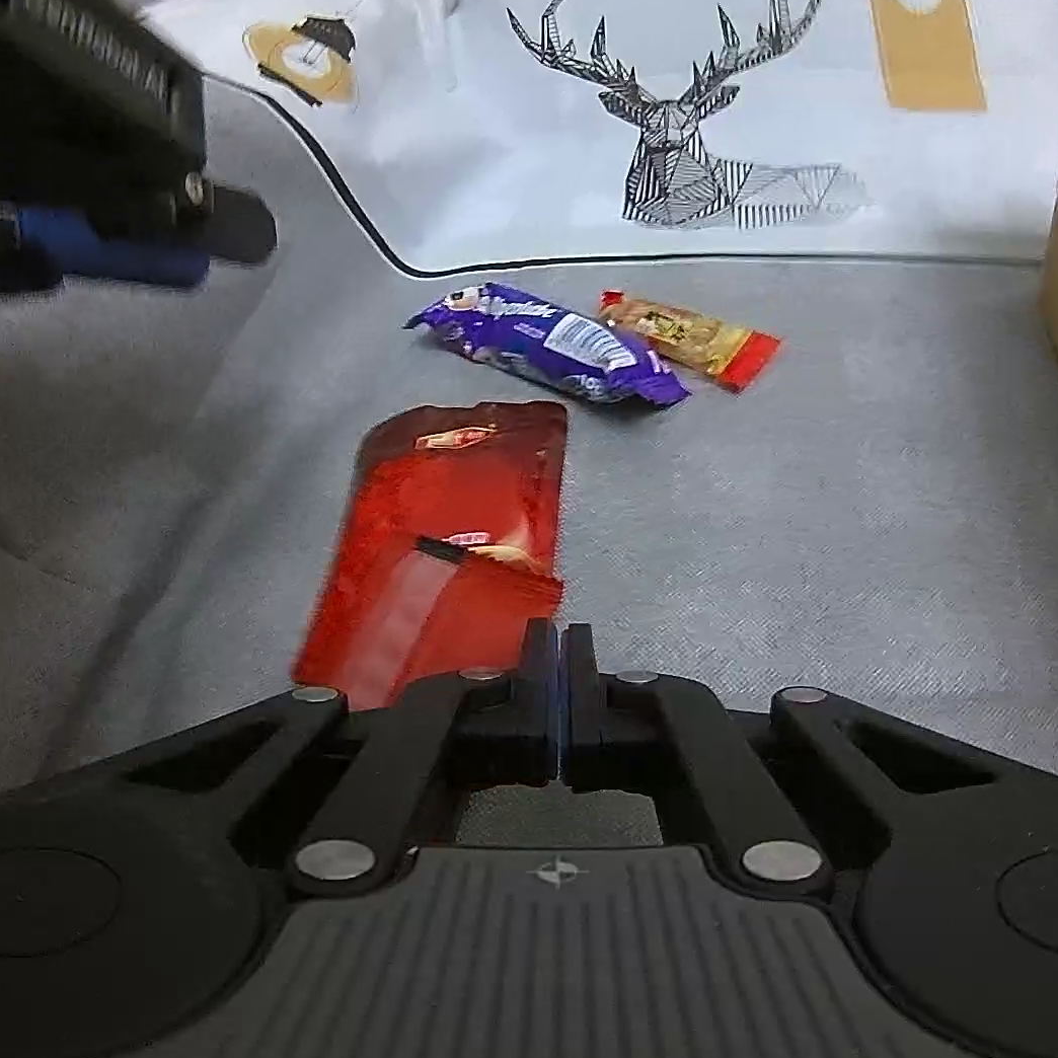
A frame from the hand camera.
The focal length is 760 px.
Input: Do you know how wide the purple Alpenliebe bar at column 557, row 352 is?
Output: 29mm
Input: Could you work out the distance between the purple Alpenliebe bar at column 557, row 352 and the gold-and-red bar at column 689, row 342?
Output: 47mm
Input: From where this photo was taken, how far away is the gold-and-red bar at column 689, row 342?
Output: 264mm
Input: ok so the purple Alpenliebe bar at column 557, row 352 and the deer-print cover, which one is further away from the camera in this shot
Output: the deer-print cover
